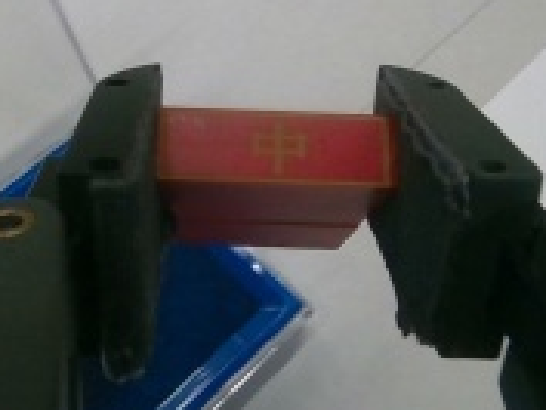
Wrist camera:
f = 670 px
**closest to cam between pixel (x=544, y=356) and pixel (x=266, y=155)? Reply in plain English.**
Pixel (x=544, y=356) is nearer.

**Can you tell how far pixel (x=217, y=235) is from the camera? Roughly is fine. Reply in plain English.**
5 inches.

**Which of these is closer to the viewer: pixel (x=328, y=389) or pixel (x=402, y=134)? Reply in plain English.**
It looks like pixel (x=402, y=134) is nearer.

